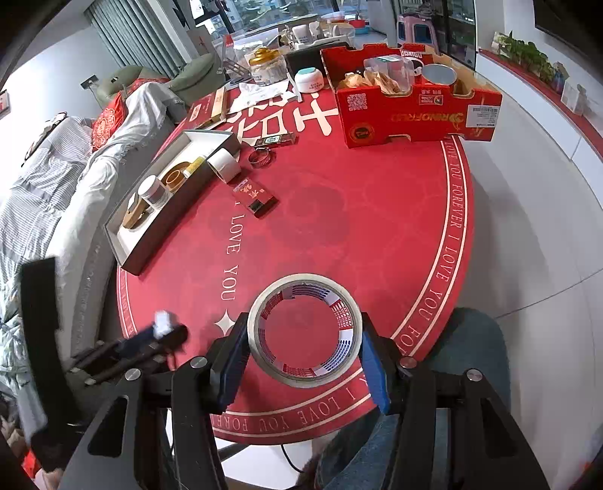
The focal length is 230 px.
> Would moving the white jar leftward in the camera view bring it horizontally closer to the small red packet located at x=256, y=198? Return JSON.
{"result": "no"}
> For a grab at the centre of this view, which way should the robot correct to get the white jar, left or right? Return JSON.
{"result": "left"}
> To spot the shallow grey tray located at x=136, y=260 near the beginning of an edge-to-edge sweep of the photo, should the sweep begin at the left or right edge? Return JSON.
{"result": "left"}
